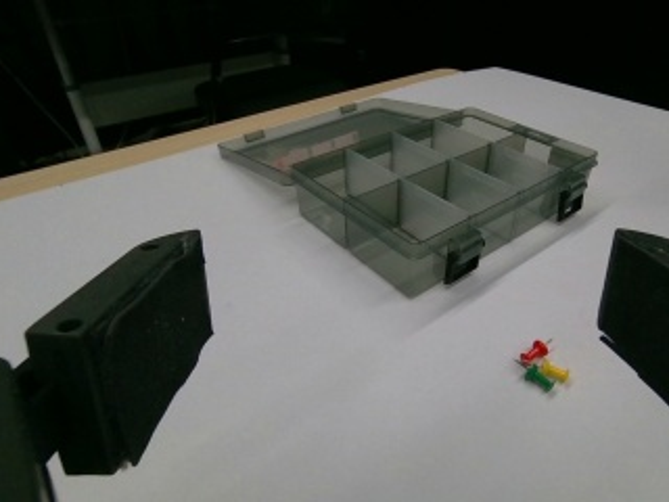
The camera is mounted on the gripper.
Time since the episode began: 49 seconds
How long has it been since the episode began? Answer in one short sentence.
It has been 49 seconds since the episode began.
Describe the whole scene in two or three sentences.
An open, see-through grey plastic box with several compartments sits on a white surface, with a few colourful push pins lying nearby. Two dark gripper fingers show at the left and right edges. The background is mostly dark.
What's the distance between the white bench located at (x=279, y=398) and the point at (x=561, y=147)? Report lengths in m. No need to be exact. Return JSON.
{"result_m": 0.29}
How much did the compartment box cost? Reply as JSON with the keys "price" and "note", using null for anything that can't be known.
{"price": null, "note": "The photo doesn't show what the box cost, so I can't tell."}
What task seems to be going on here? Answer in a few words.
Sorting push pins into a box
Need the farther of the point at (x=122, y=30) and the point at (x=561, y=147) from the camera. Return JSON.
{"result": "point at (x=122, y=30)"}
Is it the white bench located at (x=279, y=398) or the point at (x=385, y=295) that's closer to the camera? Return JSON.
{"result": "white bench located at (x=279, y=398)"}
